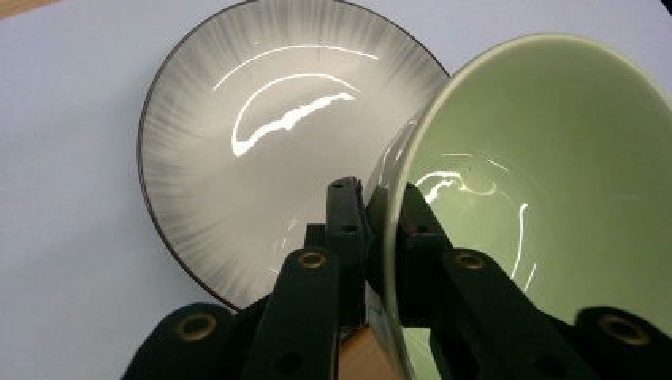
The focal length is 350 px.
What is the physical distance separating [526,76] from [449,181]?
6.4cm

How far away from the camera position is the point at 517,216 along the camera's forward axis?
0.609 feet

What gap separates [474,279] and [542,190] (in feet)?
0.471

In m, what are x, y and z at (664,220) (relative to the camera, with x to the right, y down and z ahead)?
(0.144, 0.013, 0.150)

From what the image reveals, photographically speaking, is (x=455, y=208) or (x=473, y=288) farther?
(x=455, y=208)

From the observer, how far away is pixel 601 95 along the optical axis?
138 mm

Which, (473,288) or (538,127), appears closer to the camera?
(473,288)

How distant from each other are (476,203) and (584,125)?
2.37 inches

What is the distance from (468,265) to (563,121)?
0.130 metres

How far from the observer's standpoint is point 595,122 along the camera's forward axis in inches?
6.06

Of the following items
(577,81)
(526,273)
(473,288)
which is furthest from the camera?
(526,273)

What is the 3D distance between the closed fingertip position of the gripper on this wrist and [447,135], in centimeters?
8.0

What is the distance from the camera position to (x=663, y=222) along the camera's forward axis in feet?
0.492

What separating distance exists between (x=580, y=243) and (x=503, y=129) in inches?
2.86

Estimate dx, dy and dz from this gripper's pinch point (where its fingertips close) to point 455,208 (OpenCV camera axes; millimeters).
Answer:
(54, 2, 70)

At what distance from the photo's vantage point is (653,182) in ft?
0.490

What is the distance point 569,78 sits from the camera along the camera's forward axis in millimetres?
134

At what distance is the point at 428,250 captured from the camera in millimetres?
77

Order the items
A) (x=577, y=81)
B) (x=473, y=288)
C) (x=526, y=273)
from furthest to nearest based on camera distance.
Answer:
(x=526, y=273), (x=577, y=81), (x=473, y=288)

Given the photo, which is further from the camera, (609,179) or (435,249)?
(609,179)

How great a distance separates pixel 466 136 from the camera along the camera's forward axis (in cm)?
17.3

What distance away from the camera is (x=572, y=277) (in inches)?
6.96

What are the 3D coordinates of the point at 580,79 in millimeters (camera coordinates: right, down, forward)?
(95, -43, 133)

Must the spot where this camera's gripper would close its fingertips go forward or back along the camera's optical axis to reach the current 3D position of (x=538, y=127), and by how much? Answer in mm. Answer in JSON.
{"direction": "forward", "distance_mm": 54}

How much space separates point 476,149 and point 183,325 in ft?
0.529

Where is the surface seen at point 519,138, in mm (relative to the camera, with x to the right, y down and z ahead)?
(92, -26, 173)

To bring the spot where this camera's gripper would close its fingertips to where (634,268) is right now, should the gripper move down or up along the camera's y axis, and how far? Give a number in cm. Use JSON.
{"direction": "down", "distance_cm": 3.0}
